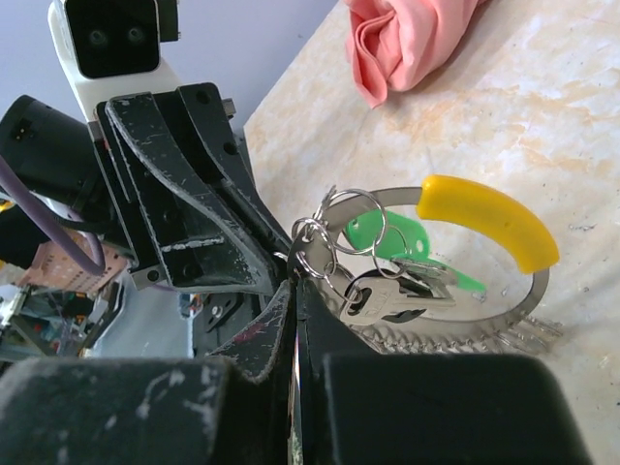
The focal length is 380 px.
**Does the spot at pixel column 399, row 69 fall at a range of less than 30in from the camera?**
yes

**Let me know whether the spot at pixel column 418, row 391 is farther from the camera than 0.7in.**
yes

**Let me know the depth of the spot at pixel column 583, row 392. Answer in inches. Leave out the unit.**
7

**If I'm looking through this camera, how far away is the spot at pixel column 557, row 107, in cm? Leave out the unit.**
24

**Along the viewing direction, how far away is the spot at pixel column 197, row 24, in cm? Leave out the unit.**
60

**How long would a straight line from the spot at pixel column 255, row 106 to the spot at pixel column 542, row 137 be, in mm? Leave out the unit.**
555

